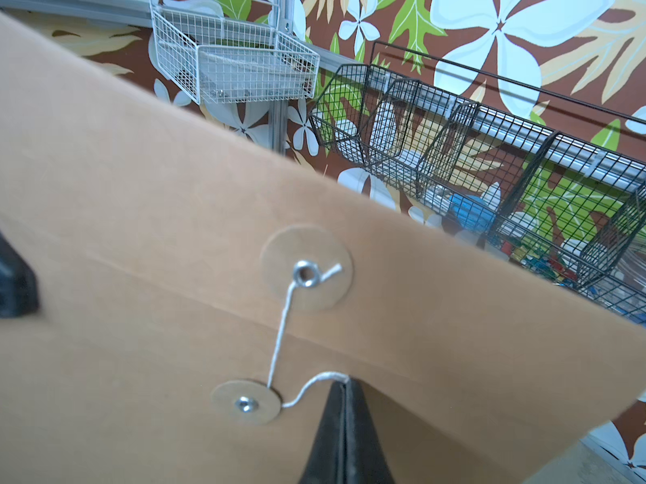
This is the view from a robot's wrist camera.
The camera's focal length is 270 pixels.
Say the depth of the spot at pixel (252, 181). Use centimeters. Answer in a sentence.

Relative to the camera, the spot at pixel (252, 181) sits at a depth of 6.6cm.

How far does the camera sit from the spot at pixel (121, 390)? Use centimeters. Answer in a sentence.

The range from the camera to the spot at pixel (121, 390) is 10.7cm.

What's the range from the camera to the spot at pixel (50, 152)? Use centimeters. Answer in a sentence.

Along the camera's viewing axis, the spot at pixel (50, 152) is 7.1cm out.

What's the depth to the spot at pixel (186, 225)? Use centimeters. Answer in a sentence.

From where the picture was taken, the spot at pixel (186, 225) is about 7.4cm away.

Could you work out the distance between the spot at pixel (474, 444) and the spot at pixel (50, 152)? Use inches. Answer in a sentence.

The vector from the spot at pixel (474, 444) to the spot at pixel (50, 152) has a length of 5.9in.

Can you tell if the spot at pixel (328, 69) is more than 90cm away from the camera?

No

